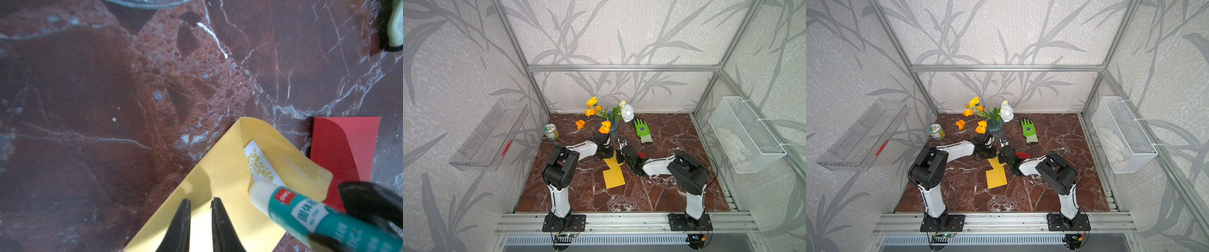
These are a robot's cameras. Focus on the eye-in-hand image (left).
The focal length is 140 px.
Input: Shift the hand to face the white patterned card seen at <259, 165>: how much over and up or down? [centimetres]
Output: Jog 4.7 cm right and 1.0 cm up.
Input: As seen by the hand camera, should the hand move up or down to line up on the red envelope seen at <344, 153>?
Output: Direction: up.
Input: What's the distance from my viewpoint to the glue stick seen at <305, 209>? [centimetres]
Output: Close to 7.3 cm.
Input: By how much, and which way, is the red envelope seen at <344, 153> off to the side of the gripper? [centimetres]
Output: Something like 12.0 cm right.
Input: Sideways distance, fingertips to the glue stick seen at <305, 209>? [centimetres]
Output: Probably 5.4 cm right.
